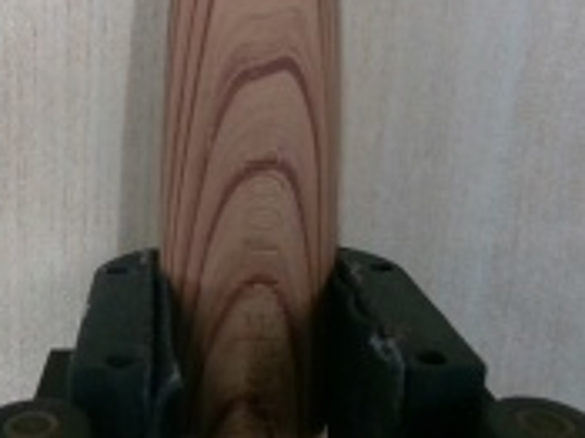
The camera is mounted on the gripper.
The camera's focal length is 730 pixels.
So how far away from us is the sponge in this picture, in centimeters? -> can't see any sponge
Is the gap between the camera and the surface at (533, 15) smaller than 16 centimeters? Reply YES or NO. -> YES
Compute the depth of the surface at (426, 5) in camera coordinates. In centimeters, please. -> 11.2 centimeters
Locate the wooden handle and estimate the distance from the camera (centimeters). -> (249, 192), 8.8 centimeters
